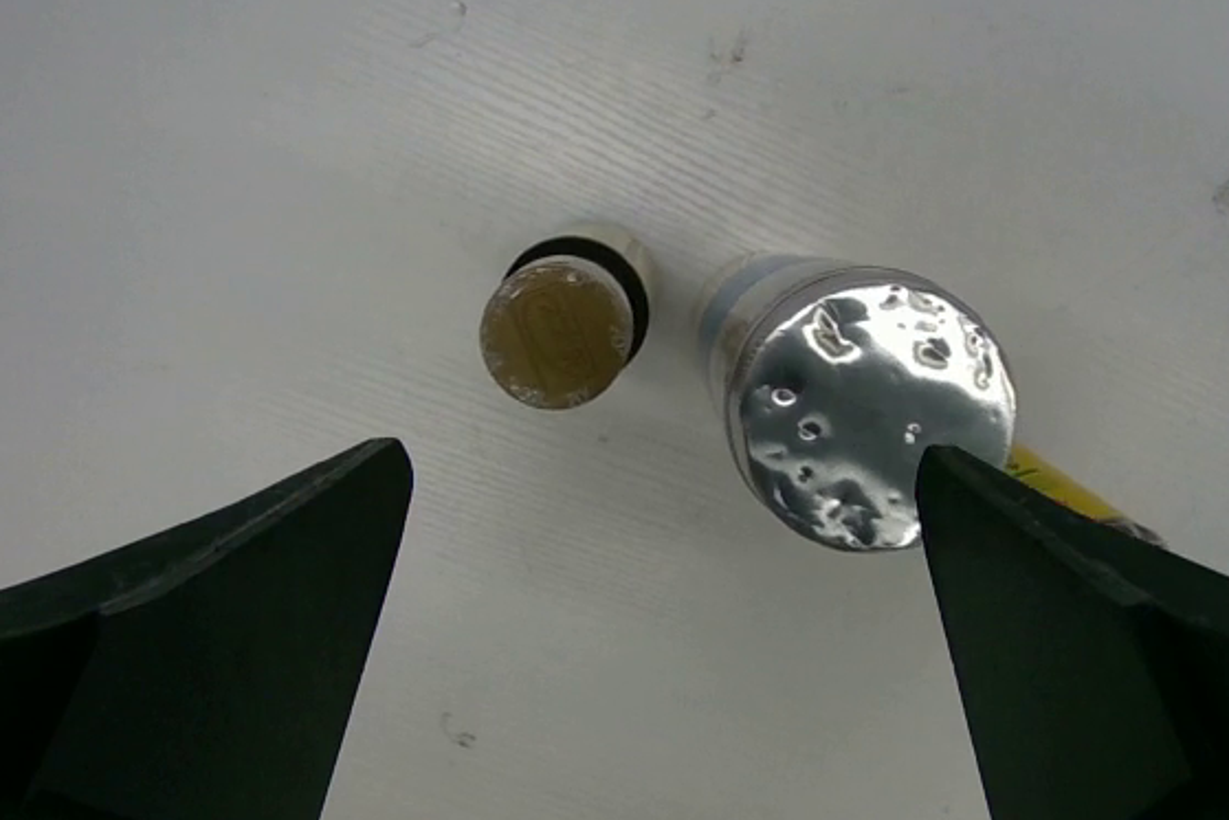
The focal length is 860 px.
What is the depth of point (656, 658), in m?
0.33
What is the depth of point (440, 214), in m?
0.30
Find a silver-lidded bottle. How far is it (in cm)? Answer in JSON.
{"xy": [843, 368], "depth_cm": 16.5}
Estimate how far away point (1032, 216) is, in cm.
31.3
